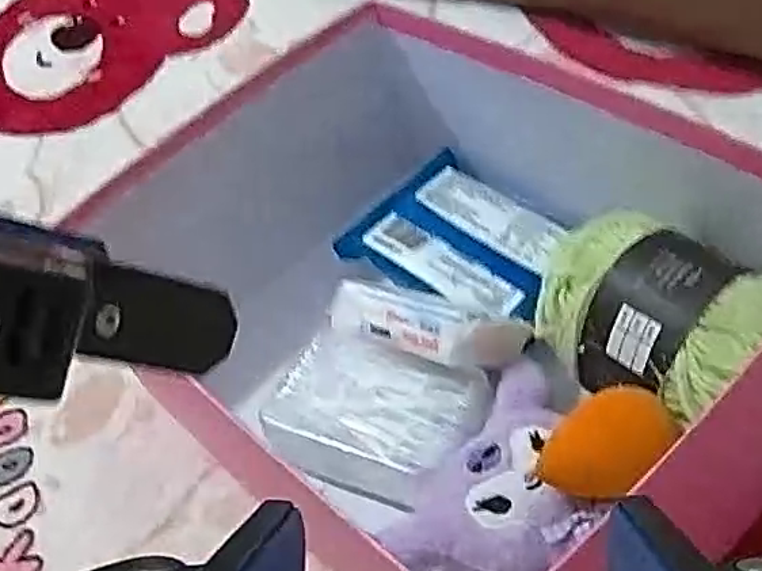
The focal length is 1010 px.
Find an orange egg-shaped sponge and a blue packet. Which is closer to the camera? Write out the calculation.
Orange egg-shaped sponge: at (601, 437), depth ≈ 35.3 cm
Blue packet: at (444, 239), depth ≈ 49.0 cm
Comparison: 35.3 < 49.0
Closer: orange egg-shaped sponge
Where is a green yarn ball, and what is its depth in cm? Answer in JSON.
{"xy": [663, 305], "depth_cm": 37.1}
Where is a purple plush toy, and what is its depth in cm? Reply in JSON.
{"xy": [498, 503], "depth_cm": 36.9}
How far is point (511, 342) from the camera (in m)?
0.424
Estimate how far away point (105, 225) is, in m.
0.442
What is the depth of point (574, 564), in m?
0.271
